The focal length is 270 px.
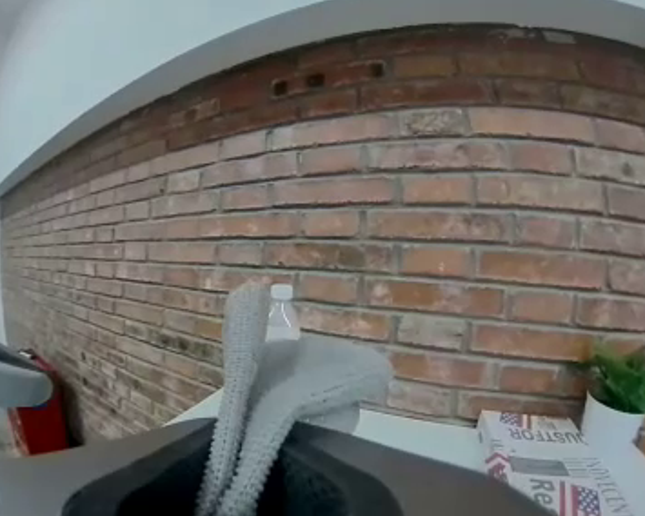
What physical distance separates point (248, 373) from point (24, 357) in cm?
22.2

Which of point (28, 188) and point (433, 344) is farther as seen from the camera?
point (28, 188)

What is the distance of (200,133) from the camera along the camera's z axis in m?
0.597

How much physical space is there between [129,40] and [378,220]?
0.747m

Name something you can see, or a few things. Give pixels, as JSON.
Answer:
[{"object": "cloth", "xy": [264, 384]}]

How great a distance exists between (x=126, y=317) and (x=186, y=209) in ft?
1.302

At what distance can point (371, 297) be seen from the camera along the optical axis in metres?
0.491

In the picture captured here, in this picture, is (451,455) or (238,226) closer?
(451,455)

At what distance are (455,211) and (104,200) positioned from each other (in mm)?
953

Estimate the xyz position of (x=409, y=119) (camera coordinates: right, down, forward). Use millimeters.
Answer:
(161, -242, 478)

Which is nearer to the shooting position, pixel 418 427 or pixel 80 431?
pixel 418 427

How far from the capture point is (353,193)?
1.650 ft

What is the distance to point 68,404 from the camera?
816 mm

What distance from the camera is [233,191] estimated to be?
1.864ft

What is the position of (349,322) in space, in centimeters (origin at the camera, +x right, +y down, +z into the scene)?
(5.1, 11.5, 50.0)

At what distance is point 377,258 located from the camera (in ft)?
1.610

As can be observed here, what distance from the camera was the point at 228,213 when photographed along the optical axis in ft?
1.875

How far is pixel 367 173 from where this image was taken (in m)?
0.498
